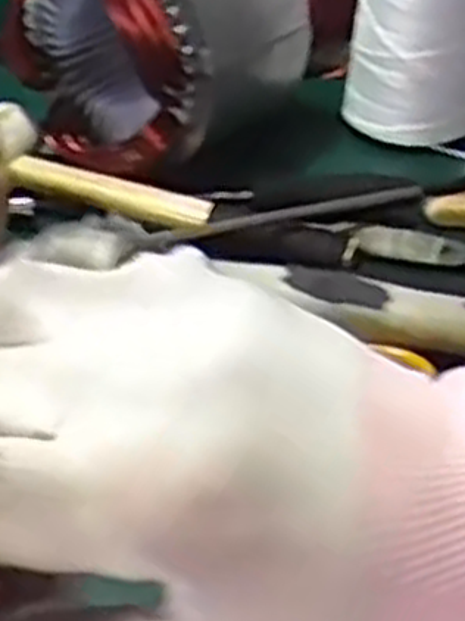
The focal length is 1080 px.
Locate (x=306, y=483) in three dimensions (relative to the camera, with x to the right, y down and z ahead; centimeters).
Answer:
(1.4, 3.3, 20.7)

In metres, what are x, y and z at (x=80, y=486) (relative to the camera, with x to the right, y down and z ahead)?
(-0.028, 0.032, 0.199)

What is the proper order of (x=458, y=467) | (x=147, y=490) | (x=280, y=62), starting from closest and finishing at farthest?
(x=147, y=490) → (x=458, y=467) → (x=280, y=62)

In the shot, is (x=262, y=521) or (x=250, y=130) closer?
(x=262, y=521)

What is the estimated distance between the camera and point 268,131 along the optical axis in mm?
753

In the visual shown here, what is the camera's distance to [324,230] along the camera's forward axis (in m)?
0.641

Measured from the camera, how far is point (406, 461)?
0.223 m

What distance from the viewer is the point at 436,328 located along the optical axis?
549 millimetres

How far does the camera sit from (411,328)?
551 millimetres

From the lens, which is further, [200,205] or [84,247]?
[200,205]

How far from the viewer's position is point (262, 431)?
204mm

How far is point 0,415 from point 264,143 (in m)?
0.557

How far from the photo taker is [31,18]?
69.3cm

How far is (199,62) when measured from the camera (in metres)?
0.630

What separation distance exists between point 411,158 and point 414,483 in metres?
0.555

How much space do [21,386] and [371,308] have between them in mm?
350

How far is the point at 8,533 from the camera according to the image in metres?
0.202

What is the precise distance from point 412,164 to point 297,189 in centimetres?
13.4

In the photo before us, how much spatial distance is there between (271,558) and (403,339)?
0.360m

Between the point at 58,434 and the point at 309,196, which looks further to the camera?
the point at 309,196

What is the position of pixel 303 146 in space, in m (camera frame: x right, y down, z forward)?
(0.051, -0.116, 0.766)

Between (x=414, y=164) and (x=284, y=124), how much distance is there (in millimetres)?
94

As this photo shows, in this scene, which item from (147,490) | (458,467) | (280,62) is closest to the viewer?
(147,490)
